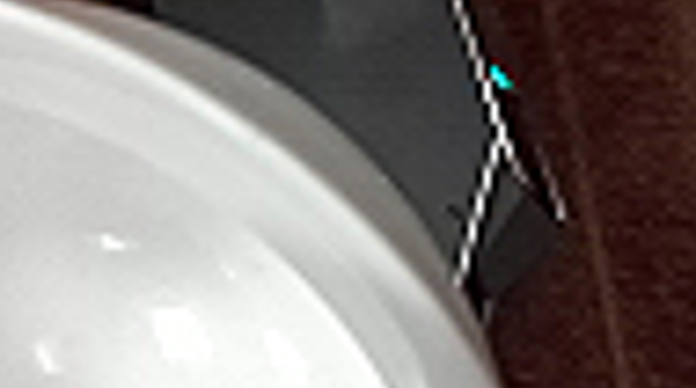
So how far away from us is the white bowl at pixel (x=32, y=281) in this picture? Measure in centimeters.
About 15.1 cm from the camera.
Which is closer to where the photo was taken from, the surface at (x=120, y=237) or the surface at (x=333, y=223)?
Looks like the surface at (x=333, y=223).
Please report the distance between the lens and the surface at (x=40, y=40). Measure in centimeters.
About 9.7 cm.
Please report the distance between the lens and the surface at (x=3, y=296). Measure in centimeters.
Roughly 15.2 cm.
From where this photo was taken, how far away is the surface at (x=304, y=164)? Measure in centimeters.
The surface at (x=304, y=164) sits about 10.0 cm away.
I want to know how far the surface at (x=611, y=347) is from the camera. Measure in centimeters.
Its depth is about 67.5 cm.
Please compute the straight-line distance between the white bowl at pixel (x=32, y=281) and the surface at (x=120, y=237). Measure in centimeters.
It's about 2.6 cm.
